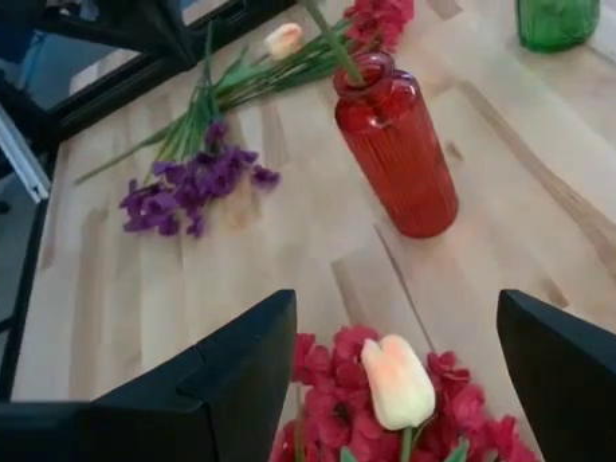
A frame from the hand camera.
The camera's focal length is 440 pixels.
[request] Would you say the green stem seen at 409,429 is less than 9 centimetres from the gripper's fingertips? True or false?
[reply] False.
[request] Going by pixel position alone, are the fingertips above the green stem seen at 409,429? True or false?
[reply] True.
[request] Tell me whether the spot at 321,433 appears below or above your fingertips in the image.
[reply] Below.
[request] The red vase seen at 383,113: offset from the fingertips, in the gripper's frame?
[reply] Left: 0.3 centimetres; up: 3.5 centimetres; forward: 14.8 centimetres.
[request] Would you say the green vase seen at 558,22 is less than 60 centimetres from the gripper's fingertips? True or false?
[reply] True.
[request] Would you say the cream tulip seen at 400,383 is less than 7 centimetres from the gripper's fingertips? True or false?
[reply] False.
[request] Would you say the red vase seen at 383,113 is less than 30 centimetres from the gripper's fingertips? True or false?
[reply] True.
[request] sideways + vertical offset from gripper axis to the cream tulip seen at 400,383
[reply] Right: 0.5 centimetres; down: 8.3 centimetres.
